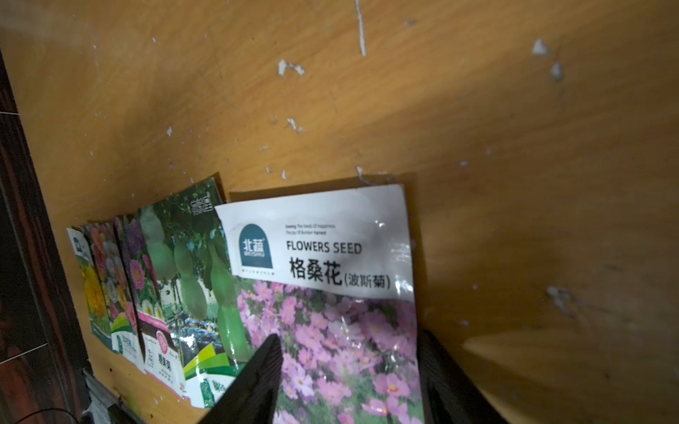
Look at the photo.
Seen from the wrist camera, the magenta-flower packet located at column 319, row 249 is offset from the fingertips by 1.2 cm to the left.
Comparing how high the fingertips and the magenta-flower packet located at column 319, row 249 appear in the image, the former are lower.
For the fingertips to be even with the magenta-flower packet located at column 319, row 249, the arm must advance 3.0 cm.
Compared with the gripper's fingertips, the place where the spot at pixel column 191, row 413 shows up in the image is lower.
